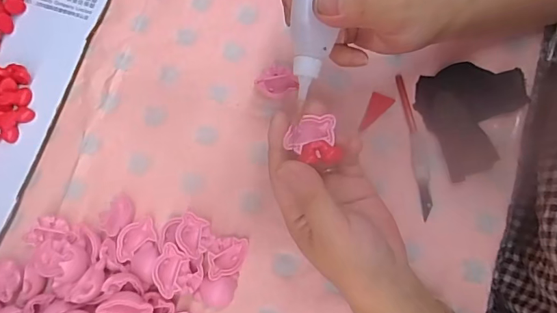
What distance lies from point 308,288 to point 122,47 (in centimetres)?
26.1

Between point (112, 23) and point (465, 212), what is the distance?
1.122 feet

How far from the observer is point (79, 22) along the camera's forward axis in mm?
380

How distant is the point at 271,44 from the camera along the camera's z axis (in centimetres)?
38.7

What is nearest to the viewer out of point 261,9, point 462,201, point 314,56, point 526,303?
point 314,56

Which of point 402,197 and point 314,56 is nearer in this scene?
point 314,56

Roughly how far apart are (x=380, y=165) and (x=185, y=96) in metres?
0.17

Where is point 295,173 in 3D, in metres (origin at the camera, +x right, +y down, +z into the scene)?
(0.010, 0.010, 0.254)

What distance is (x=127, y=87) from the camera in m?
0.38

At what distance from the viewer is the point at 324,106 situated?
35.9 cm

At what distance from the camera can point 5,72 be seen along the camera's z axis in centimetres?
35.9

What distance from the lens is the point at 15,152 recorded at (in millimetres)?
356

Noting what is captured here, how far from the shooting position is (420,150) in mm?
359

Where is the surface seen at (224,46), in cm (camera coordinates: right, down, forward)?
(-4.8, -9.7, 38.6)

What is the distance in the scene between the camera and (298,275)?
1.119 feet

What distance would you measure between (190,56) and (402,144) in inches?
7.76

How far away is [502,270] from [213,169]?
0.819 feet

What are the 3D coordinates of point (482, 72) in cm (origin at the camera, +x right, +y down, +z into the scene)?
(17.0, -7.0, 36.3)

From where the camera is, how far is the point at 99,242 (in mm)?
338

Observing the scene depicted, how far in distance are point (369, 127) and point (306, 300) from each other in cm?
14.7

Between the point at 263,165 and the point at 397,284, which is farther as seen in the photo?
the point at 263,165

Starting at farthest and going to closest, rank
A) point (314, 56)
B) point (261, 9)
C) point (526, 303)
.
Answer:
point (261, 9)
point (526, 303)
point (314, 56)
